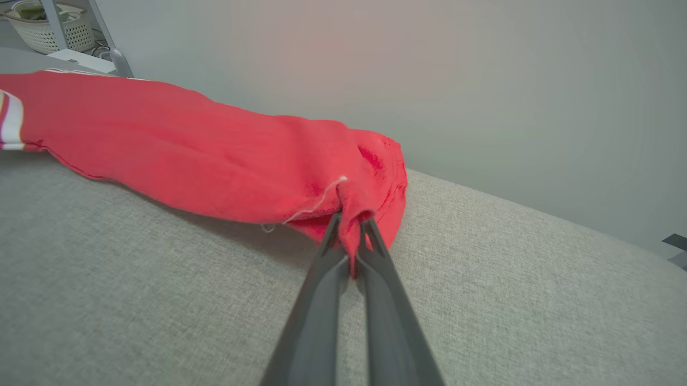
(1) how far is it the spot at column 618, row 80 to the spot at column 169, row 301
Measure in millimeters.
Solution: 456
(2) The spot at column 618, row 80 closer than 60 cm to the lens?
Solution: yes
